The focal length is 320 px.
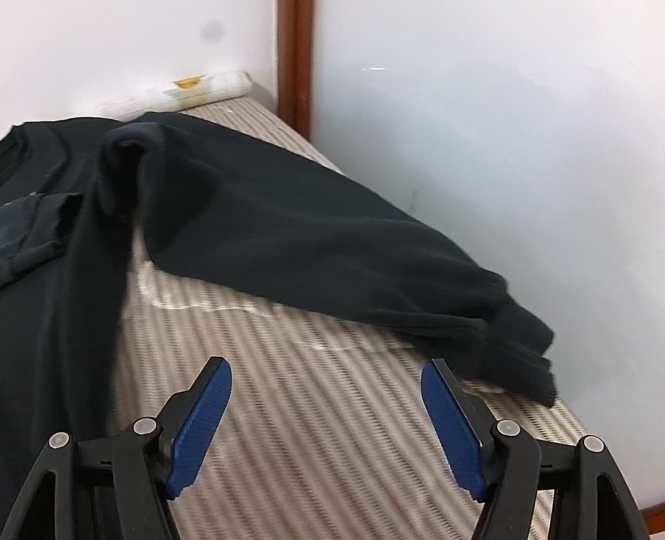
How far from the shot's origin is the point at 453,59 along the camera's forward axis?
261 millimetres

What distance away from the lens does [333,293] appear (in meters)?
0.203

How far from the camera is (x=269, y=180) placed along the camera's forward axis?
0.917ft

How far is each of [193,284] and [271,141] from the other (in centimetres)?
21.6

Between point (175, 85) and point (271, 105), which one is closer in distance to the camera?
point (175, 85)

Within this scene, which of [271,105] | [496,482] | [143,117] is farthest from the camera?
[271,105]

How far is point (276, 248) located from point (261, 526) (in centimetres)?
17.2

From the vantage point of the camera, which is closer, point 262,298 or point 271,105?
point 262,298

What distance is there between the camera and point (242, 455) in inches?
5.21

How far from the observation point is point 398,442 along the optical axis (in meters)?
0.142

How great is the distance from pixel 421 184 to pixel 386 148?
0.258ft

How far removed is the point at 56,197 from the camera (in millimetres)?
226

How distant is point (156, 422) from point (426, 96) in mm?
377

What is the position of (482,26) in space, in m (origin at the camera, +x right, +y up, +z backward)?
(0.141, 0.227, -0.210)

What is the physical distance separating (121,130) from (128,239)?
87 mm

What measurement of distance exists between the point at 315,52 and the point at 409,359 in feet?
1.709

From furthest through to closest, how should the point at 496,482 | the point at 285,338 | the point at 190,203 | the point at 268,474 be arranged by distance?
the point at 190,203 > the point at 285,338 > the point at 268,474 > the point at 496,482

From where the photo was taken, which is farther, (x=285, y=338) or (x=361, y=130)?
(x=361, y=130)

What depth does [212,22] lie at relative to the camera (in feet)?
1.280

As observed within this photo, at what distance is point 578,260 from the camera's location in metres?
0.227

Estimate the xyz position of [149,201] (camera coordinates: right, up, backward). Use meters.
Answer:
(-0.139, 0.053, -0.214)

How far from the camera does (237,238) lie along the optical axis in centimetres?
22.7

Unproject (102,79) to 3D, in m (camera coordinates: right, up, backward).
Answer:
(-0.366, 0.311, -0.349)
